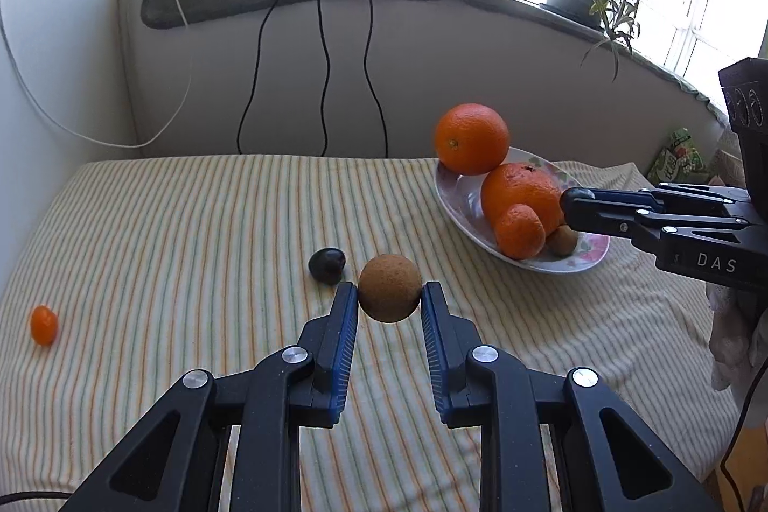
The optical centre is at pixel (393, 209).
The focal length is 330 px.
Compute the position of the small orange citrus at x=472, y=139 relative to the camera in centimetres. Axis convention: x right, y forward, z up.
6.5, 25.2, 5.4
